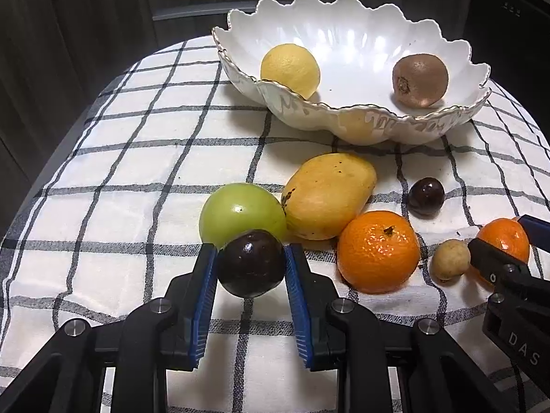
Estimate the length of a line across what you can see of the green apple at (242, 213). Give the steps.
Real size: about 4.5 cm
Edges: (199, 217), (283, 210)
Size in pixels = sqrt((283 - 199)^2 + (217 - 210)^2) = 84 px
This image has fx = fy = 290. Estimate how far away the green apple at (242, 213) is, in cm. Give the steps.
Distance from the camera = focal length * real size / size in pixels = 290 * 4.5 / 84 = 15.5 cm
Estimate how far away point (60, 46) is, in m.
0.817
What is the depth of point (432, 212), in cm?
17.9
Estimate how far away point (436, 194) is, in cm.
17.3
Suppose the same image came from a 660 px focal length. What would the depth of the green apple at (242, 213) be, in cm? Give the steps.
Distance from the camera = focal length * real size / size in pixels = 660 * 4.5 / 84 = 35.4 cm
